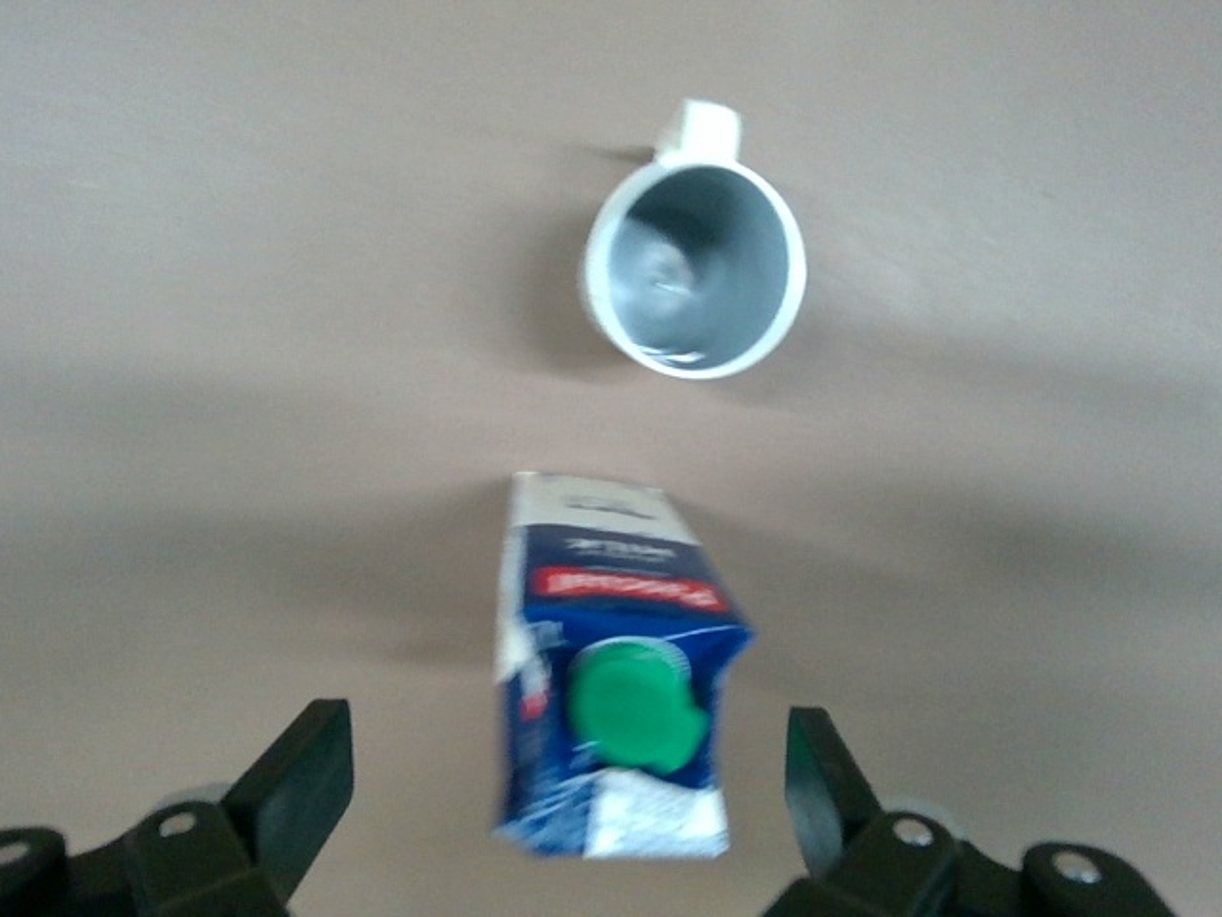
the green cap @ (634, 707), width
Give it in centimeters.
4.0 centimeters
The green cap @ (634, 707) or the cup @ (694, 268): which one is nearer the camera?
the green cap
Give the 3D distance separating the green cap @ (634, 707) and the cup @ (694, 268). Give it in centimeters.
23.6 centimeters
